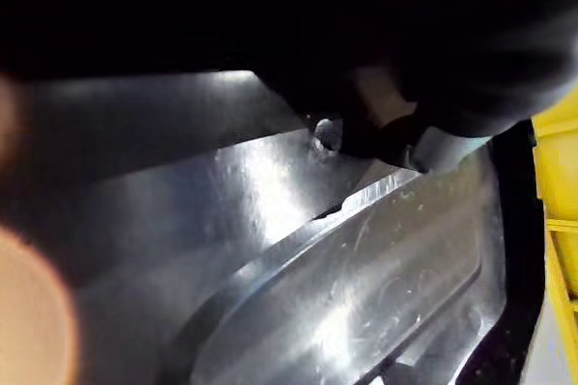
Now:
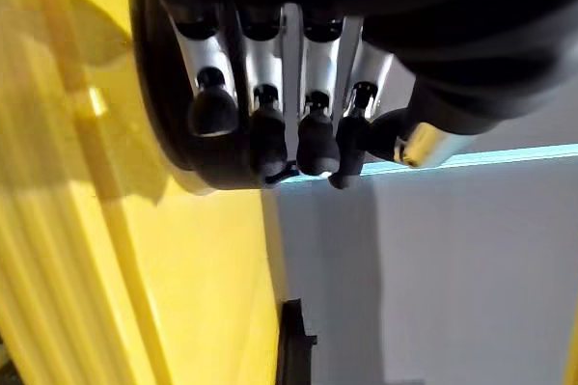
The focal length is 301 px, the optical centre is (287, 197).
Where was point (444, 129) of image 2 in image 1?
on the gripper
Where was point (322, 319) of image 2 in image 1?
out of view
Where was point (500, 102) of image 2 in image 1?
on the gripper
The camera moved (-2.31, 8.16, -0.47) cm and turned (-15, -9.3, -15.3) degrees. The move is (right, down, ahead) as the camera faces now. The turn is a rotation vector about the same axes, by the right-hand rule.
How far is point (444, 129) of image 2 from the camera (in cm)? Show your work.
Match in image 1: it moves with the camera, so can't triangulate
Depth ≈ 7.4 cm
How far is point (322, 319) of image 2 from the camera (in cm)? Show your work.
Match in image 1: out of view, so can't triangulate
Depth ≈ 94.3 cm
